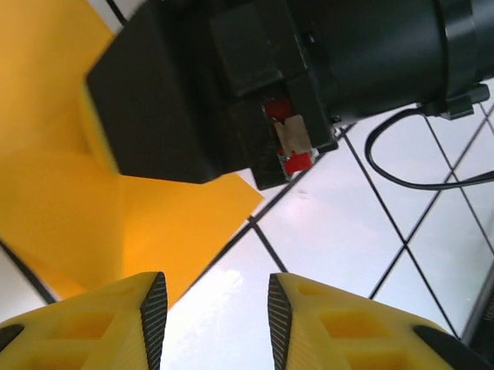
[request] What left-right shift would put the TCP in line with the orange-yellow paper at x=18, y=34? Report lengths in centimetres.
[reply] left by 8.6
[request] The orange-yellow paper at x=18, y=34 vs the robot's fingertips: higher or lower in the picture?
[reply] higher
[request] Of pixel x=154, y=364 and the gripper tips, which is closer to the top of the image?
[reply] the gripper tips
